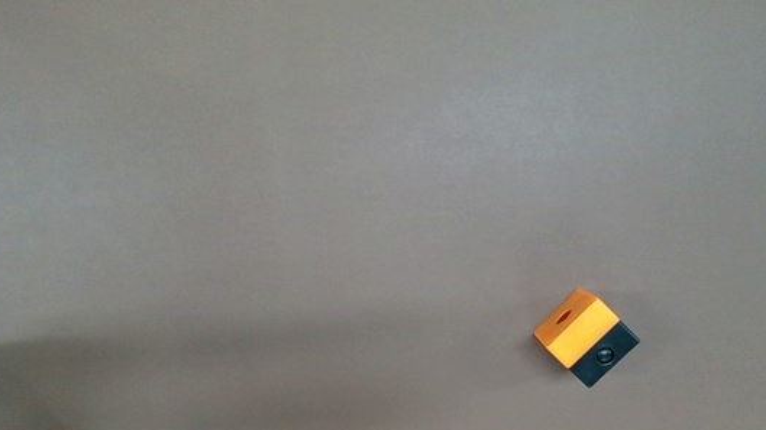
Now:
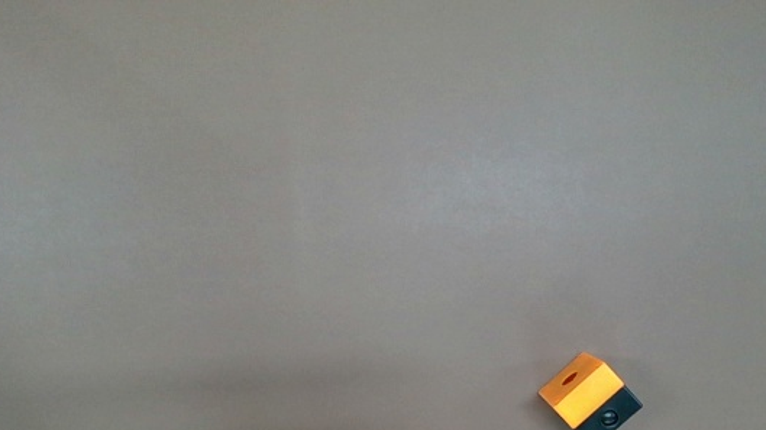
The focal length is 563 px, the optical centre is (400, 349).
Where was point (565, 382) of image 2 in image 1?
[559, 321]
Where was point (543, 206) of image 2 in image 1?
[530, 135]
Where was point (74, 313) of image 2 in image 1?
[58, 278]
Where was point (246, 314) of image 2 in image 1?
[230, 269]
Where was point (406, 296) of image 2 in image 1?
[391, 240]
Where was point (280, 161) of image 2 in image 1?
[250, 105]
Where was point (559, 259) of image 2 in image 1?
[550, 192]
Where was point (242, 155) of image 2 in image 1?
[210, 102]
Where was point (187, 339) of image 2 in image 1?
[173, 298]
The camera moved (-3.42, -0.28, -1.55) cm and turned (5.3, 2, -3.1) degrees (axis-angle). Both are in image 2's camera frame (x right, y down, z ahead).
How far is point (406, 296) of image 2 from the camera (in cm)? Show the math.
Match in image 1: (391, 240)
Lens distortion: small
Without the rotation = (391, 240) rotated by (-5.3, -2, 3.1) degrees = (376, 292)
Disparity in x = 376 - 406 = -30 px
Pixels from centre = 376 - 400 = -24 px
Depth = (focal length * move right - pixels from centre * move ahead) / disparity = (563 * (-3.42) - (-24) * (-1.55)) / (-30) = (-1925.46 - 37.2) / (-30) = -1962.66 / (-30) = 65.4 cm
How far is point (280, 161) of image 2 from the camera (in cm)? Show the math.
Match in image 1: (250, 105)
Lens distortion: small
Without the rotation = (250, 105) rotated by (-5.3, -2, 3.1) degrees = (246, 155)
Disparity in x = 246 - 280 = -34 px
Pixels from centre = 246 - 400 = -154 px
Depth = (focal length * move right - pixels from centre * move ahead) / disparity = (563 * (-3.42) - (-154) * (-1.55)) / (-34) = (-1925.46 - 238.7) / (-34) = -2164.16 / (-34) = 63.7 cm
